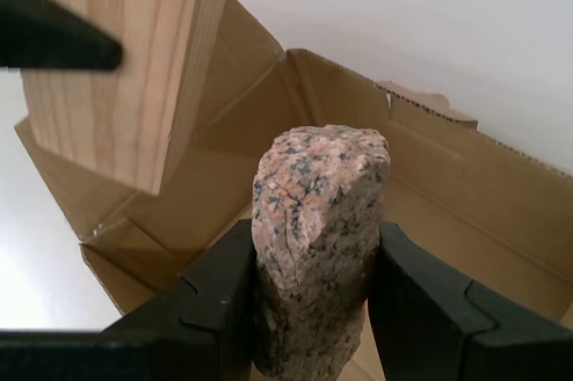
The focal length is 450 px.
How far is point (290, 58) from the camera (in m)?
0.312
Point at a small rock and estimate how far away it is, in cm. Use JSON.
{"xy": [319, 182], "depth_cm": 8.6}
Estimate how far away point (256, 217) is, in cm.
9.3
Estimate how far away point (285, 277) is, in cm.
8.7
